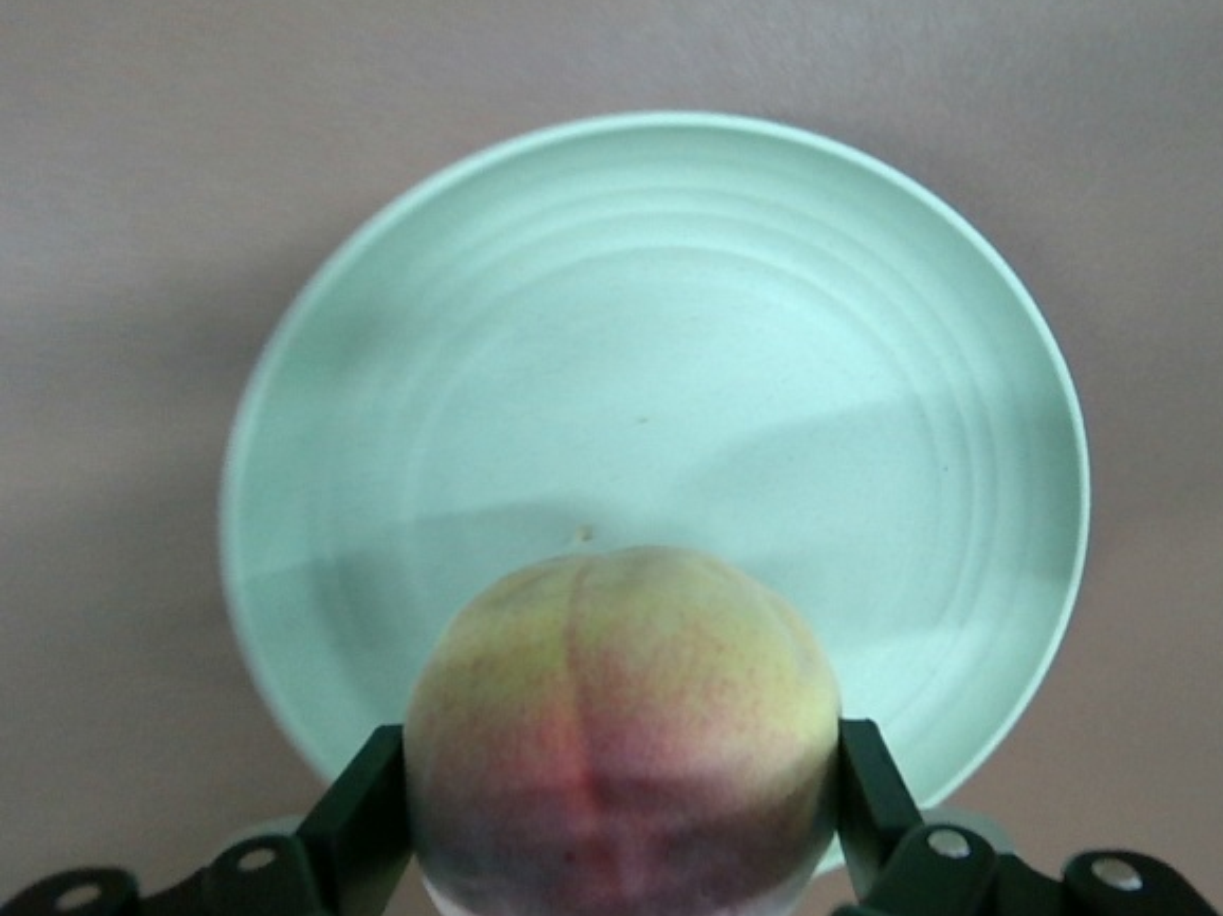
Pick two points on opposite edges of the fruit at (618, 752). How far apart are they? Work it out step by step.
Real span: about 7.5 cm
Opposite edges: (407, 752), (834, 752)
Span in pixels = 834 - 407 = 427 px
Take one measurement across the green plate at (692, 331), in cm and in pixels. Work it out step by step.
Real span: about 21.4 cm
Opposite edges: (235, 430), (1086, 472)
Span in pixels = sqrt((1086 - 235)^2 + (472 - 430)^2) = 852 px
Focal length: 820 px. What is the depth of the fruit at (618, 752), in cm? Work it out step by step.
Depth = focal length * real span / span in pixels = 820 * 7.5 / 427 = 14.4 cm
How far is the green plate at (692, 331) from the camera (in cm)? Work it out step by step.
Depth = focal length * real span / span in pixels = 820 * 21.4 / 852 = 20.6 cm
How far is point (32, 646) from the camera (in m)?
0.231
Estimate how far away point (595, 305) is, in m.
0.209
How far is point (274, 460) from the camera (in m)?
0.202
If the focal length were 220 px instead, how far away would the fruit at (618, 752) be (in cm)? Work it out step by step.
Depth = focal length * real span / span in pixels = 220 * 7.5 / 427 = 3.9 cm
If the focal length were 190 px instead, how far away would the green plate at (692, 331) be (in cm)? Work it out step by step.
Depth = focal length * real span / span in pixels = 190 * 21.4 / 852 = 4.8 cm
